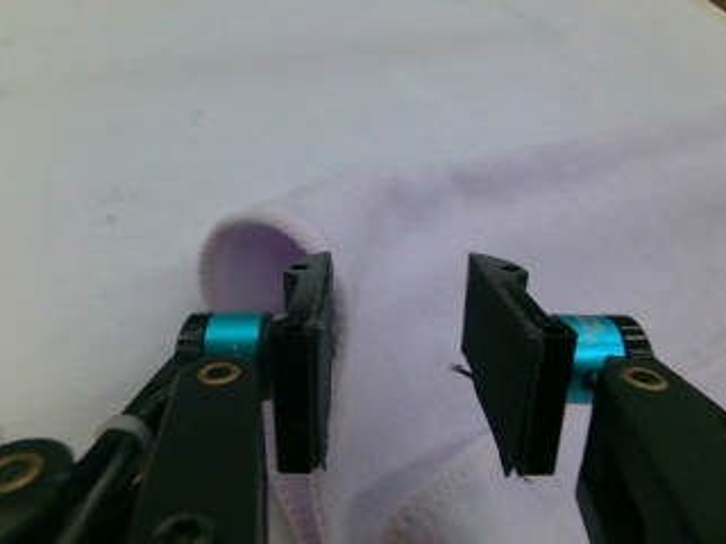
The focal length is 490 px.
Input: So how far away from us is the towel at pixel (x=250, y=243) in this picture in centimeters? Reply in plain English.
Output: Seen from the camera, the towel at pixel (x=250, y=243) lies at a depth of 12.6 cm.
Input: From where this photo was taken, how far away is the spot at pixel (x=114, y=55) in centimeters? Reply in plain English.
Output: From the lens, the spot at pixel (x=114, y=55) is about 20.2 cm away.
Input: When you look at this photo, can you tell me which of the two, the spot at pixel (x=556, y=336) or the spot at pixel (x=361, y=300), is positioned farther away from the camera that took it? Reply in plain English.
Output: Between the spot at pixel (x=556, y=336) and the spot at pixel (x=361, y=300), the object deeper in the scene is the spot at pixel (x=361, y=300).
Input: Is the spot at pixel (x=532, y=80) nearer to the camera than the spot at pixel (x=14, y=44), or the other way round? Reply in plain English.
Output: Depth-wise, of the spot at pixel (x=14, y=44) and the spot at pixel (x=532, y=80), the nearer is the spot at pixel (x=14, y=44).
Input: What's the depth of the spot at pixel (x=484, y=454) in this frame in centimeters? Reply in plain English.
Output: Measured from the camera, the spot at pixel (x=484, y=454) is 12.8 cm away.
